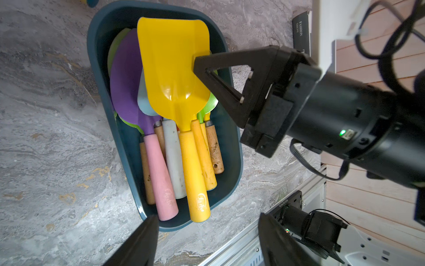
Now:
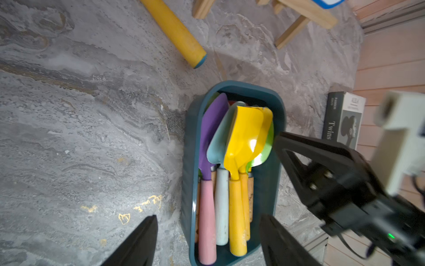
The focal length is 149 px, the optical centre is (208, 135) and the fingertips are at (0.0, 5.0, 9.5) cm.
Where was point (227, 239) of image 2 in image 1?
[185, 191]
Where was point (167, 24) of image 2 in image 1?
out of view
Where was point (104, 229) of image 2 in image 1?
[46, 213]
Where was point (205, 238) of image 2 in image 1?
[157, 194]
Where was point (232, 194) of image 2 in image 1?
[183, 145]
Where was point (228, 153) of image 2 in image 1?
[166, 100]
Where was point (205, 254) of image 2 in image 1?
[161, 210]
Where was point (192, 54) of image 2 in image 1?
out of view
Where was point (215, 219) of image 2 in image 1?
[169, 174]
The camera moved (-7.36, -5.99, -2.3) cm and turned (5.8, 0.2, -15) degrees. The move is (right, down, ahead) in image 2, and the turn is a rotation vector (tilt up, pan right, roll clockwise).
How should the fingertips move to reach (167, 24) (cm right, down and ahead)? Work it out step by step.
Same point in image 1: out of view, so can't triangulate
Depth by eye ~ 17.4 cm
Right of the camera ~ -4.8 cm
Down from the camera ~ -12.2 cm
Offset = (right, down, depth) - fingertips = (-4.8, -12.2, 17.4) - (0.0, 5.0, 9.5) = (-4.8, -17.2, 7.9) cm
Would closing now pinch that exact spot? no
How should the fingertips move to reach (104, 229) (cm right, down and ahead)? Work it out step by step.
Same point in image 1: (46, 213)
Lens distortion: small
Corrected for the turn = (46, 213) rotated by (-5.8, -0.2, 15) degrees = (20, 185)
Shift in x = 20 - 104 = -84 px
Pixels from centre = 20 - 208 = -188 px
Depth = (focal length * move right - pixels from centre * move ahead) / shift = (149 * (-7.36) - (-188) * (-2.3)) / (-84) = (-1096.64 - 432.4) / (-84) = -1529.04 / (-84) = 18.2 cm
Right of the camera ~ -12.7 cm
Down from the camera ~ 10.7 cm
Offset = (right, down, depth) - fingertips = (-12.7, 10.7, 18.2) - (0.0, 5.0, 9.5) = (-12.7, 5.7, 8.7) cm
Would closing now pinch that exact spot? no
